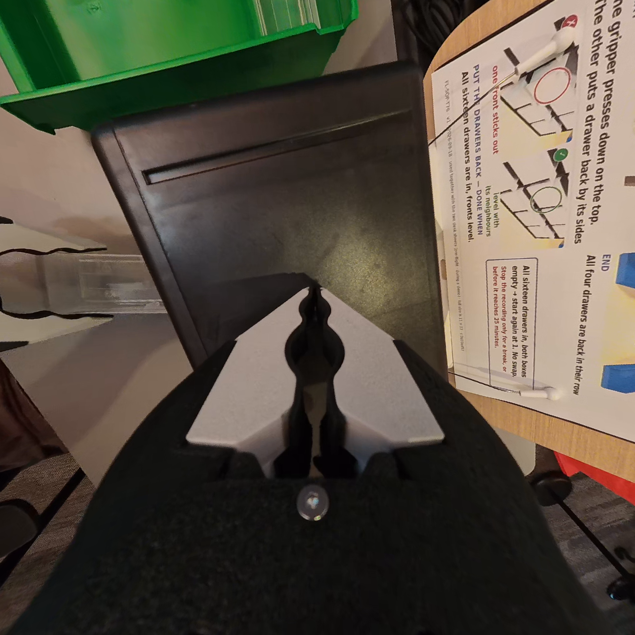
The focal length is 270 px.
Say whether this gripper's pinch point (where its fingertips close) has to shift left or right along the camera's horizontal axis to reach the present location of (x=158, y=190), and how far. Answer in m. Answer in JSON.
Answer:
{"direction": "left", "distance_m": 0.076}

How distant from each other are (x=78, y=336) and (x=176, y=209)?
0.337 meters

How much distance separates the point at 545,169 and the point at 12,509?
2.275 feet

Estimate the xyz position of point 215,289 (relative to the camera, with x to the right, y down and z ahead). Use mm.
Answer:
(-56, -15, 145)

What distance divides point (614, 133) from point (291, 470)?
0.905 feet

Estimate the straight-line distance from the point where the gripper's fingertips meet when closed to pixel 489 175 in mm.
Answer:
163

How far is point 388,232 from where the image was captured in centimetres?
15.0

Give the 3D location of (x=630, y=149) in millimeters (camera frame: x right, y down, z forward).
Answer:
(173, -92, 147)

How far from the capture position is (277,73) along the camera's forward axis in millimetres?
269

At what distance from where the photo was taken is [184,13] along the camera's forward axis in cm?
26.9

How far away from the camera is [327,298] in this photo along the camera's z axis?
0.393 feet

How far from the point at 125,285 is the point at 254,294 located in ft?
0.687

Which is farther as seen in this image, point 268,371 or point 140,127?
point 140,127

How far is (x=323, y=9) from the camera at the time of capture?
25.0cm

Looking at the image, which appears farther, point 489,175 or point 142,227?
point 489,175

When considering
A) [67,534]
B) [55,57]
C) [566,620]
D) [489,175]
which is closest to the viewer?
[566,620]

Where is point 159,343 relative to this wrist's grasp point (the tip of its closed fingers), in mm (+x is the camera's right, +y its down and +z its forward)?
(-217, 51, 215)

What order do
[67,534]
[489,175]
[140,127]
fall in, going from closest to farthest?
[140,127] → [489,175] → [67,534]

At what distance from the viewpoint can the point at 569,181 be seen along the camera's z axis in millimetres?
169

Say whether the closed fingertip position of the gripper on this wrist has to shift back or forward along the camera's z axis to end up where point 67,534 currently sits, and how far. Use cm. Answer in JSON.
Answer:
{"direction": "forward", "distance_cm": 105.7}

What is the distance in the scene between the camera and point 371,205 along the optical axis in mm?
145

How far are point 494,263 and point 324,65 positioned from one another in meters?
0.267

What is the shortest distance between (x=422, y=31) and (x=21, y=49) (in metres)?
0.385

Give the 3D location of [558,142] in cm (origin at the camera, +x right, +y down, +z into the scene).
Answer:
(15.0, -10.9, 16.6)

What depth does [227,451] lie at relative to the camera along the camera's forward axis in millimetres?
62

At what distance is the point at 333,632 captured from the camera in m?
0.036

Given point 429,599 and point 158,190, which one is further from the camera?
point 158,190
